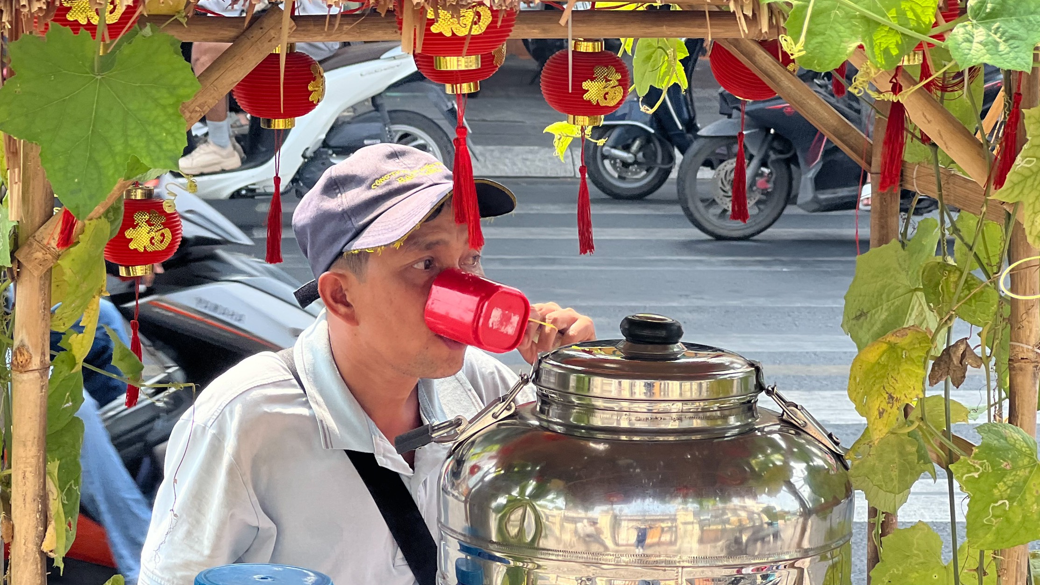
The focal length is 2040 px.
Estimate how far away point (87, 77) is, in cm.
162.6
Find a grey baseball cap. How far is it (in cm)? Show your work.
Position in the image: (378, 203)
Edges: (296, 232), (500, 184)
Span in the image = √((500 − 296)² + (232 − 184)²) = 210 px
Actual span ≈ 23.4 cm
Distance = focal length × actual span / span in the image = 2040 × 23.4 / 210 = 227.3 cm
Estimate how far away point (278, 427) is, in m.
2.219
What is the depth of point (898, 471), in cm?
191.5
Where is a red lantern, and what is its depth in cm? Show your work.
Position in the image: (143, 249)
Edges: (127, 407), (148, 186)
Span in the image = √((148 − 127)² + (407 − 186)²) = 222 px
Actual span ≈ 24.1 cm
Distance = focal length × actual span / span in the image = 2040 × 24.1 / 222 = 221.5 cm
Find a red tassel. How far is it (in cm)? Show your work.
Position in the image: (465, 183)
Edges: (458, 94), (472, 250)
Span in the image = √((472 − 458)² + (250 − 94)²) = 157 px
Actual span ≈ 14.7 cm
Distance = focal length × actual span / span in the image = 2040 × 14.7 / 157 = 191.0 cm
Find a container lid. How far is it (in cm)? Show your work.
Position in the image: (646, 380)
Edges: (536, 378), (759, 383)
Span in the image = √((759 − 536)² + (383 − 378)²) = 223 px
Actual span ≈ 19.8 cm
Distance = focal length × actual span / span in the image = 2040 × 19.8 / 223 = 181.1 cm
